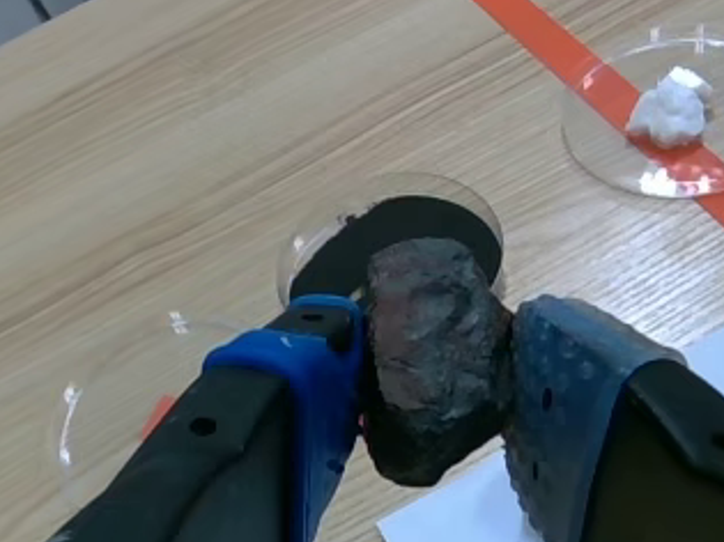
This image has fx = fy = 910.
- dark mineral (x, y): (426, 366)
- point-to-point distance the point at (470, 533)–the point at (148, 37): 33 cm
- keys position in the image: Keys not visible
